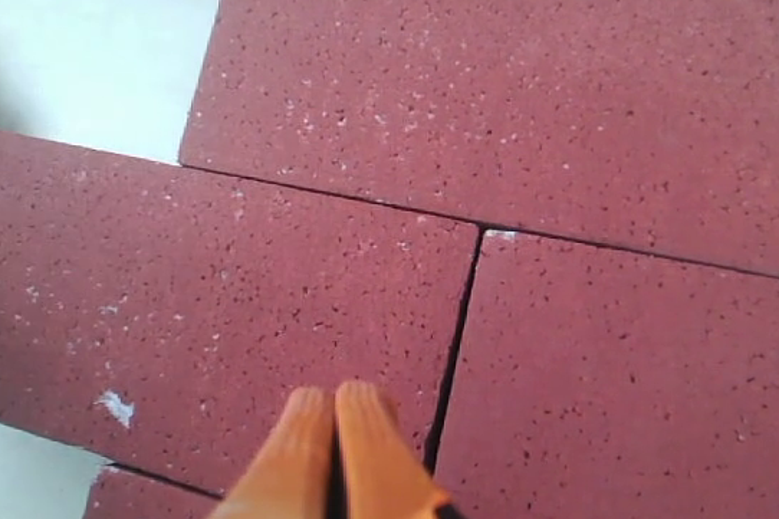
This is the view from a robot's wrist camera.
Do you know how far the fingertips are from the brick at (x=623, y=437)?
Approximately 148 millimetres.
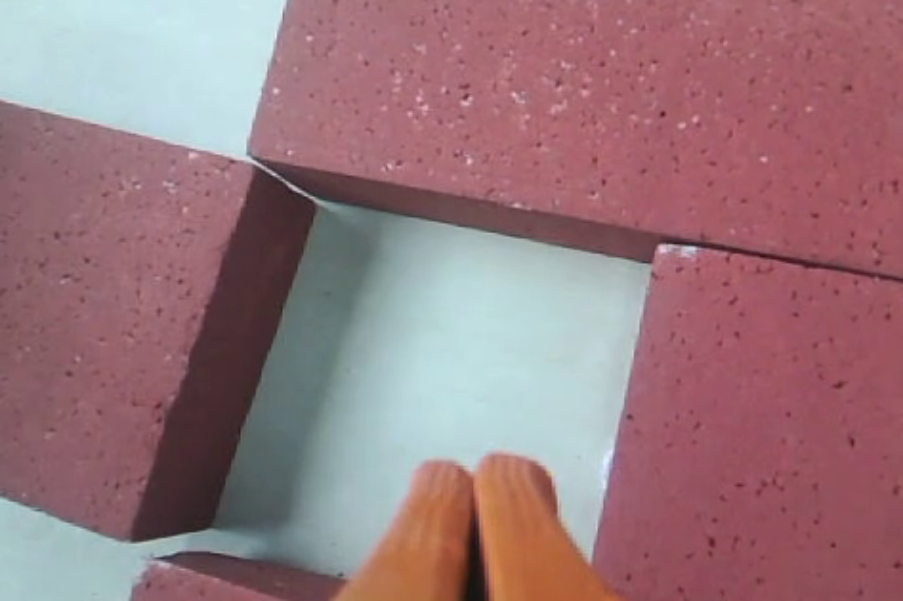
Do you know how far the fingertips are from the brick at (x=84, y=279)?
Approximately 221 millimetres.
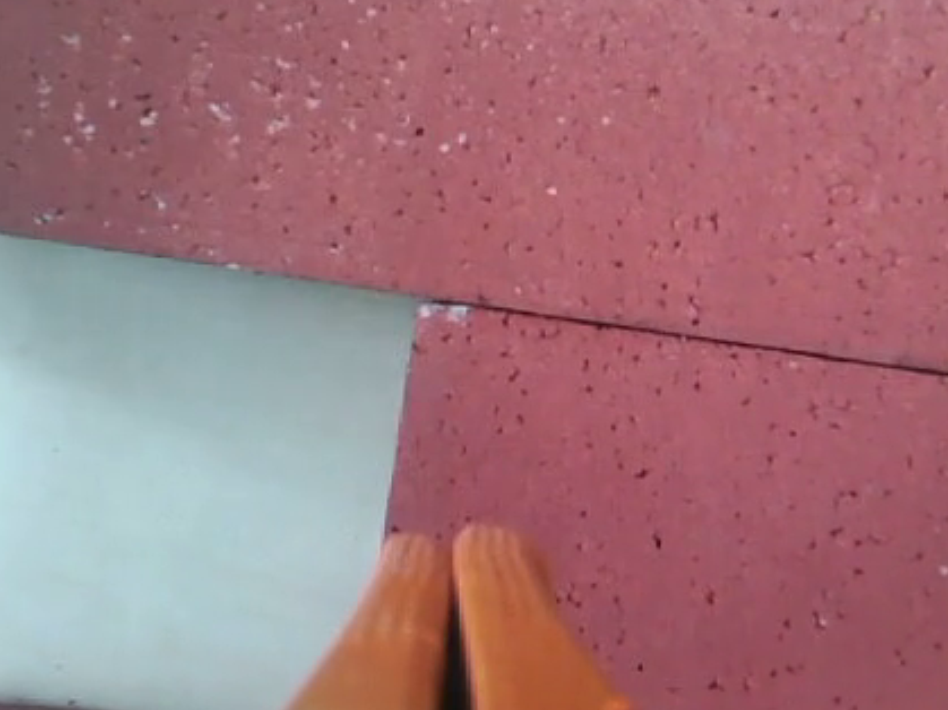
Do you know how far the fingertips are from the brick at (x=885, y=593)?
Approximately 131 millimetres.
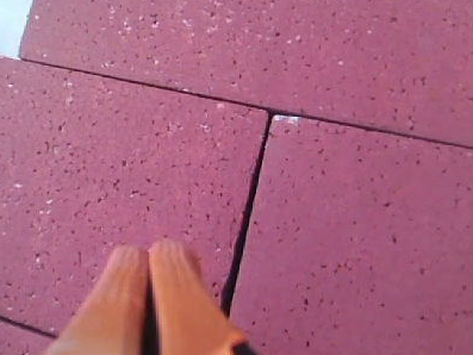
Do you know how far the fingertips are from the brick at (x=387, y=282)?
Approximately 148 millimetres.
